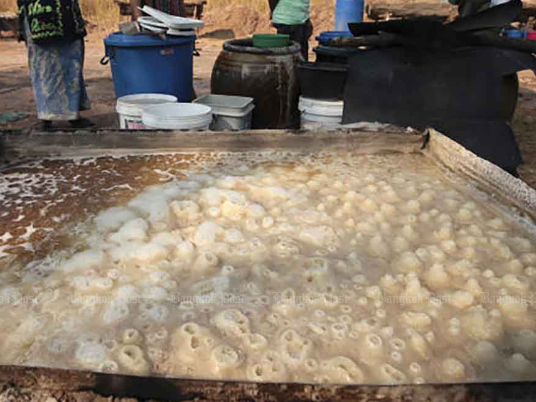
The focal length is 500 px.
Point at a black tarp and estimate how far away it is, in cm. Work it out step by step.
Pixel: (441, 94)
Endpoints: (348, 76), (511, 107)
Size in pixels = √((511 - 348)² + (107 - 76)²) = 166 px
Actual size ≈ 90.3 cm
Distance = focal length · actual size / size in pixels = 500 · 90.3 / 166 = 272.0 cm
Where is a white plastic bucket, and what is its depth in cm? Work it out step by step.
Pixel: (177, 117)
Endpoints: (142, 117), (211, 116)
Size in pixels = √((211 - 142)² + (117 - 116)²) = 69 px
Actual size ≈ 35.3 cm
Distance = focal length · actual size / size in pixels = 500 · 35.3 / 69 = 255.8 cm
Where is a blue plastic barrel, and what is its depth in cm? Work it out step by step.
Pixel: (151, 64)
Endpoints: (104, 56), (192, 72)
Size in pixels = √((192 - 104)² + (72 - 56)²) = 89 px
Actual size ≈ 57.2 cm
Distance = focal length · actual size / size in pixels = 500 · 57.2 / 89 = 321.3 cm
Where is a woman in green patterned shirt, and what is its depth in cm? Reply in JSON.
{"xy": [48, 7], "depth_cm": 321.8}
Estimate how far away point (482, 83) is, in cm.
267.5
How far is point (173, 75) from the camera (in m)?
3.237
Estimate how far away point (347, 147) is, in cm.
222.2
